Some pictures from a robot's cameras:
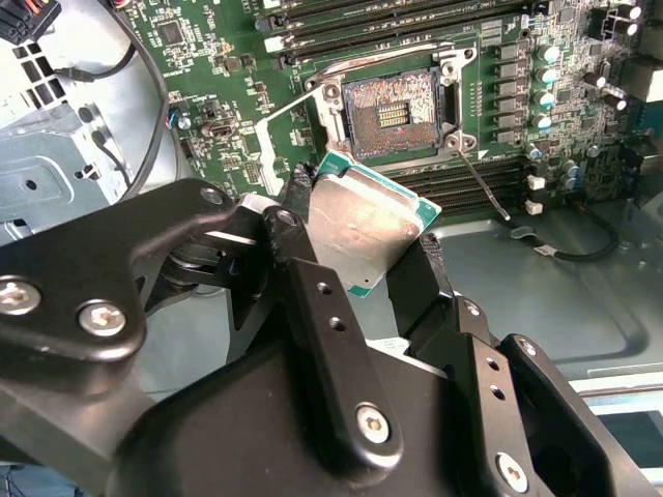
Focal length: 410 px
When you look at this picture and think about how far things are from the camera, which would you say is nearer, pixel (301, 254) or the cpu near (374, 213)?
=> Pixel (301, 254) sits closer.
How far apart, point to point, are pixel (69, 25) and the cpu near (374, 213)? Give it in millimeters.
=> I'd say 236 mm.
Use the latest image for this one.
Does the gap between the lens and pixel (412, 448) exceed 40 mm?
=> Yes.
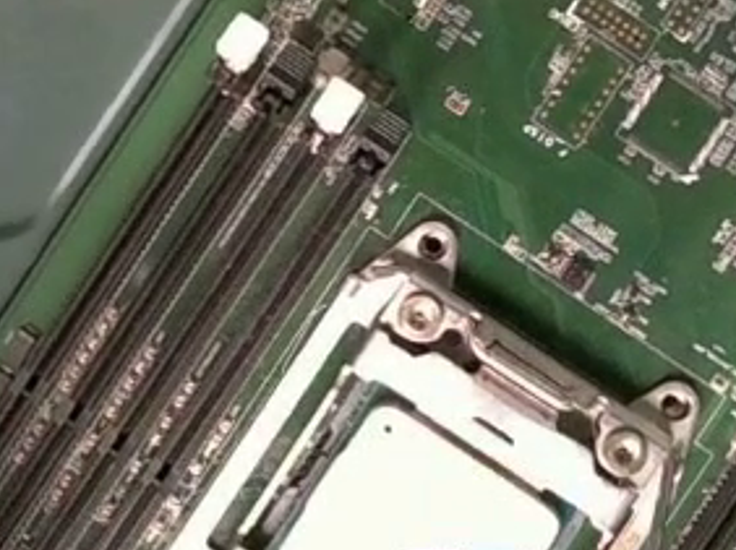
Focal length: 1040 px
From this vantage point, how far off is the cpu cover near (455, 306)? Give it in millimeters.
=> The cpu cover near (455, 306) sits about 196 mm away.
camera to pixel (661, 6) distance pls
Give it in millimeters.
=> Pixel (661, 6) sits about 194 mm away.
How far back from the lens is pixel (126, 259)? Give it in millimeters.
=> Roughly 200 mm.
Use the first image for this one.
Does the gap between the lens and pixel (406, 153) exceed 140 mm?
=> Yes.
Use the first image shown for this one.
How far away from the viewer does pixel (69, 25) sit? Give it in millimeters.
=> The camera is 246 mm from pixel (69, 25).
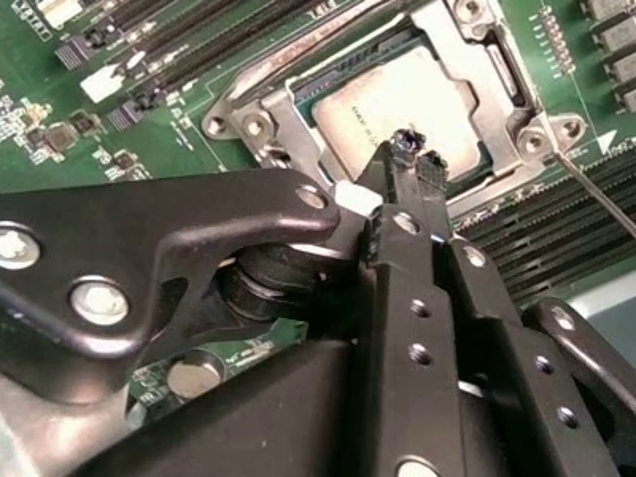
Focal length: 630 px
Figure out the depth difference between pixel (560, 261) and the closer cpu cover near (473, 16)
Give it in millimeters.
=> Something like 47 mm.
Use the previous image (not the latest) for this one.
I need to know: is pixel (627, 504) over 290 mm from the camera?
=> No.
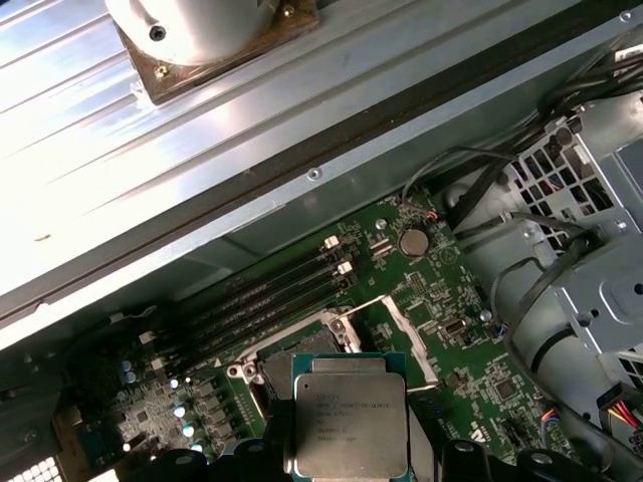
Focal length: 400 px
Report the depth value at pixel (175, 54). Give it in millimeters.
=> 314 mm, roughly.
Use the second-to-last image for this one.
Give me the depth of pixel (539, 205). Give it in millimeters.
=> Depth: 202 mm.
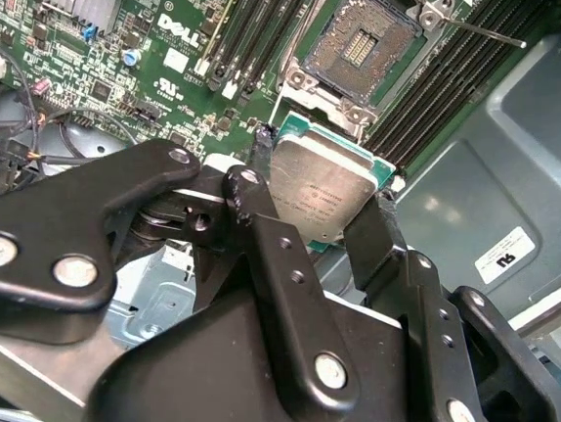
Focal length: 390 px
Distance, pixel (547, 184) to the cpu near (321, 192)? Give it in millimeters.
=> They're about 121 mm apart.
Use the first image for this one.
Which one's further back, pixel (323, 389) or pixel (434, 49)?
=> I'd go with pixel (434, 49).
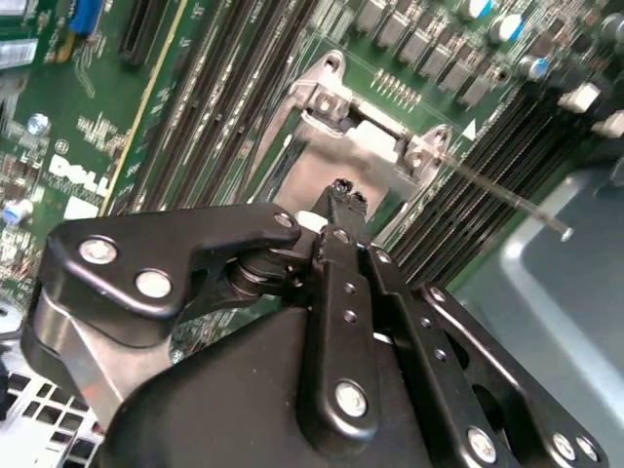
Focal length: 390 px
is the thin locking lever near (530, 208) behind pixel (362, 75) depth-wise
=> Yes.
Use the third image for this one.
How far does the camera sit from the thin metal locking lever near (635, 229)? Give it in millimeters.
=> Approximately 154 mm.
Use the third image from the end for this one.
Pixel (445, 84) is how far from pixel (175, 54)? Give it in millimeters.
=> The distance is about 247 mm.
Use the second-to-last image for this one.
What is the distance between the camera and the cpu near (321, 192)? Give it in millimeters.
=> Roughly 148 mm.
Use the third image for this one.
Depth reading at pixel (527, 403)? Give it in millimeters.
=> Somewhere near 85 mm.
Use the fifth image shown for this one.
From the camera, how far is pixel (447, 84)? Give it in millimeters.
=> Roughly 247 mm from the viewpoint.
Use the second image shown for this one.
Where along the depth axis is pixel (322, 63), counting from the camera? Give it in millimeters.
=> Its depth is about 195 mm.
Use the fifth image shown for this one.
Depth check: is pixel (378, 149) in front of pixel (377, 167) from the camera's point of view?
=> No.
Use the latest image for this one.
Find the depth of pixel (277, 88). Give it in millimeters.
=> The camera is 154 mm from pixel (277, 88).
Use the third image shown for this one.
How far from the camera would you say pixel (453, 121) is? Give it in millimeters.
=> About 183 mm from the camera.
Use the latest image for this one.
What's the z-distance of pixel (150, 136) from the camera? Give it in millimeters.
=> Estimated at 152 mm.
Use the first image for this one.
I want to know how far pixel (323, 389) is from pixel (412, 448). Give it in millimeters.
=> 19 mm or so.
